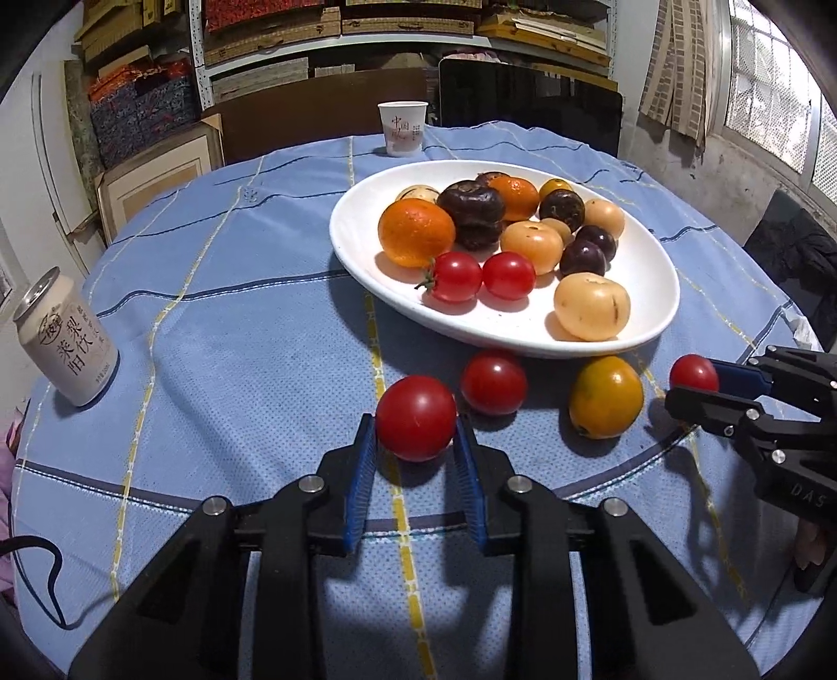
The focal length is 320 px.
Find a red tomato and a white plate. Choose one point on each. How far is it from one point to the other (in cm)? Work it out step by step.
Red tomato: pixel (417, 411), depth ~ 10.7 cm
White plate: pixel (501, 319), depth ~ 17.6 cm
Offset in the image plane ~ 6.1 cm
Depth offset = 17.6 - 10.7 = 6.9 cm
Straight-line distance = sqrt(offset in the image plane**2 + depth offset**2) = sqrt(6.1**2 + 6.9**2) = 9.2 cm
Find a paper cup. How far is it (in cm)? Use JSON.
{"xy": [402, 119], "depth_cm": 37.1}
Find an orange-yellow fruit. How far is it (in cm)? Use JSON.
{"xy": [414, 230], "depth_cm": 17.7}
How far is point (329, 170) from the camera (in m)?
0.39
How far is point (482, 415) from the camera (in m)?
0.15
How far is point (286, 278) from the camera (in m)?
0.22
